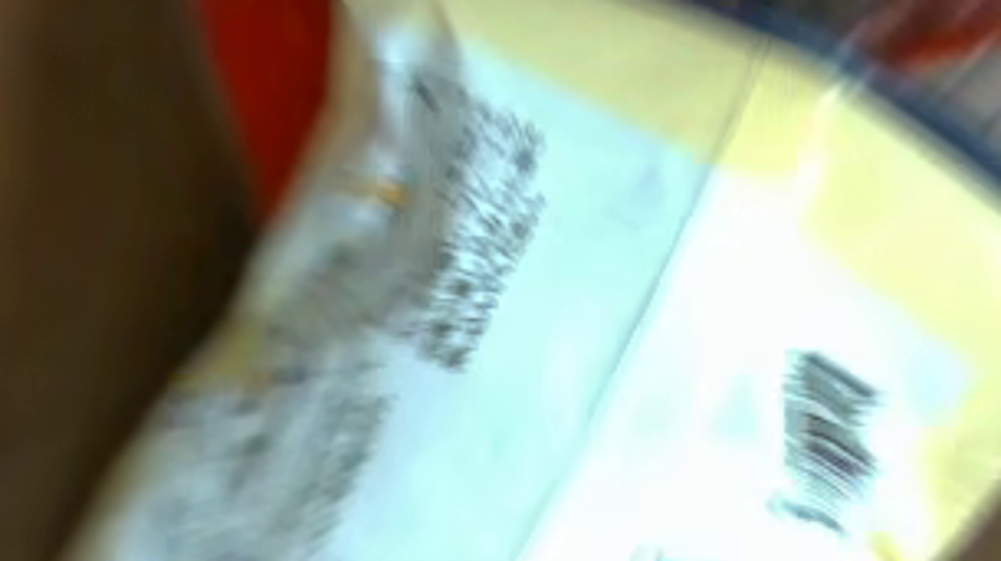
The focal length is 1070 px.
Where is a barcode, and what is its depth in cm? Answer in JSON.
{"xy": [831, 401], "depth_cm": 14.2}
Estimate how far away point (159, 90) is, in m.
0.188
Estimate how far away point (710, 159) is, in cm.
13.5
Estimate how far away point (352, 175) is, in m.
0.143
